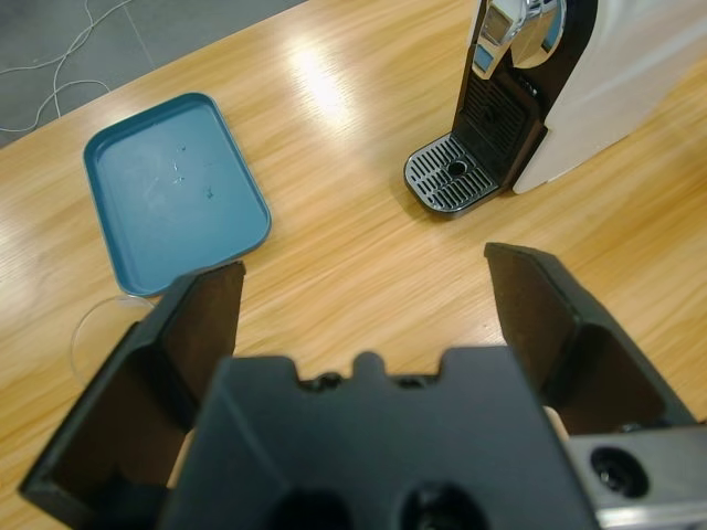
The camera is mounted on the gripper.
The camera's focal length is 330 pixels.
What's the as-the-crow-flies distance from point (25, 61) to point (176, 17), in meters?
0.824 m.
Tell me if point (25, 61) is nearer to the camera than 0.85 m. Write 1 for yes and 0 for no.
0
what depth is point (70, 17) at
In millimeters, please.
1668 mm.
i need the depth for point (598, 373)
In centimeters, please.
7.4 cm.
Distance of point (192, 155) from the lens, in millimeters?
387 mm.
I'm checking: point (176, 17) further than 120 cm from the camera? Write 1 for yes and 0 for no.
1
